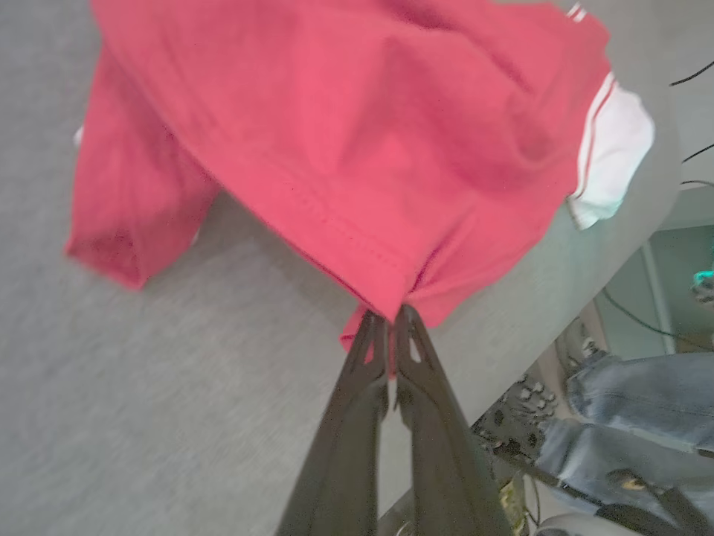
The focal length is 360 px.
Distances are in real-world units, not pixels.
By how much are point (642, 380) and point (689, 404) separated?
0.285ft

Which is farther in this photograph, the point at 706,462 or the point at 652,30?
the point at 706,462

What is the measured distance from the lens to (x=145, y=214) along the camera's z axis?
0.423 ft

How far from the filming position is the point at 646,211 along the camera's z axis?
0.41m

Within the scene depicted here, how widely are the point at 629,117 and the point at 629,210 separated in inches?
4.57

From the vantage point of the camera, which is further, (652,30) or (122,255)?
(652,30)

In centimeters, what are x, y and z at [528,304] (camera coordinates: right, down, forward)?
(14.1, 3.0, 28.7)

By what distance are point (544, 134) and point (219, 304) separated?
209 millimetres

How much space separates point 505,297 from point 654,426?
644mm

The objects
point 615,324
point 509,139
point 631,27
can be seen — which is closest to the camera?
point 509,139

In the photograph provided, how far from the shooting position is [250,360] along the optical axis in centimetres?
17.3

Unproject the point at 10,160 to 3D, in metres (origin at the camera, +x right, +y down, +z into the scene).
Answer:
(-0.125, -0.039, 0.138)

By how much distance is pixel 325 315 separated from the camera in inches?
7.55

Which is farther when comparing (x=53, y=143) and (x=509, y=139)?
(x=509, y=139)

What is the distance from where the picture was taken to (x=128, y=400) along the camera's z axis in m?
0.15

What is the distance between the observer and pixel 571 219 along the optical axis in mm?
314

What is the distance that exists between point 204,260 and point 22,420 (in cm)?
8.6

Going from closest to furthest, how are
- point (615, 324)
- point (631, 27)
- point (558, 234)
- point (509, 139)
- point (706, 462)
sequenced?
1. point (509, 139)
2. point (558, 234)
3. point (631, 27)
4. point (706, 462)
5. point (615, 324)

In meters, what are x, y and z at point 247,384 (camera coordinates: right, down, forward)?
(-0.051, 0.055, 0.173)

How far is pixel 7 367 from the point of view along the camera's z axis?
0.440 feet

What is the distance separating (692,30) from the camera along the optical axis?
0.68m

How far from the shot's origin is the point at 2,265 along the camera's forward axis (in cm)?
13.5

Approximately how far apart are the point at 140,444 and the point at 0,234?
3.71 inches
